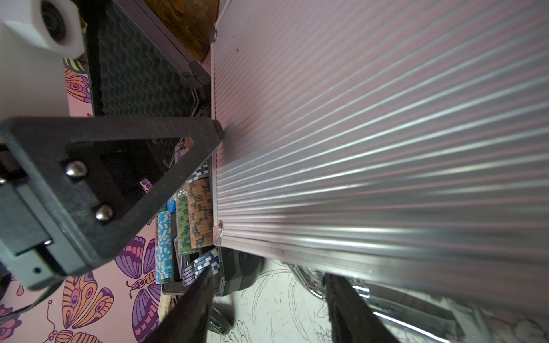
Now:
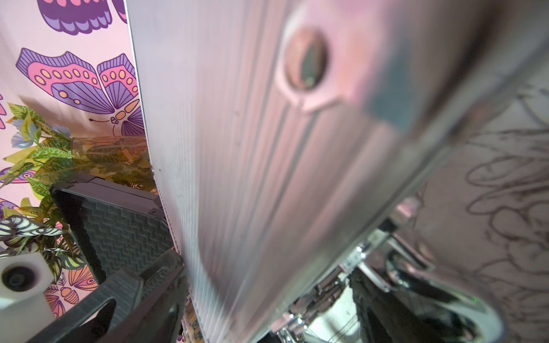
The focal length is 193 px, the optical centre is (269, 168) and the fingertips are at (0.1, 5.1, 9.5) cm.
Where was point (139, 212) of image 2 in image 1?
[170, 63]
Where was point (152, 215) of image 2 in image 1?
[185, 78]
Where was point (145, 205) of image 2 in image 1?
[179, 61]
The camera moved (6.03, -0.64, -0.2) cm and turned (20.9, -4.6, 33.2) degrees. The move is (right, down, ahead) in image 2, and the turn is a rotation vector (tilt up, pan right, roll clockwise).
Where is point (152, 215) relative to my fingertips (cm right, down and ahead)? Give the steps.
Match in image 1: (185, 78)
Lens distortion: small
Without the rotation = (185, 78) rotated by (-20.9, 4.6, -33.2) degrees = (193, 202)
Disparity in x = 193 − 152 = 41 px
Pixels from centre = 193 − 269 = -76 px
Depth = (focal length × move right − pixels from centre × move ahead) ÷ disparity = (193 × 6.03 − (-76) × (-0.2)) ÷ 41 = (1163.79 − 15.2) ÷ 41 = 1148.59 ÷ 41 = 28.0 cm
Right of the camera ≈ -17.0 cm
Down from the camera ≈ 6.3 cm
Offset = (right, down, depth) − fingertips = (-17.0, 6.3, 28.0) − (0.1, 5.1, 9.5) = (-17.1, 1.2, 18.5) cm
Is that point where the fingertips would close? no
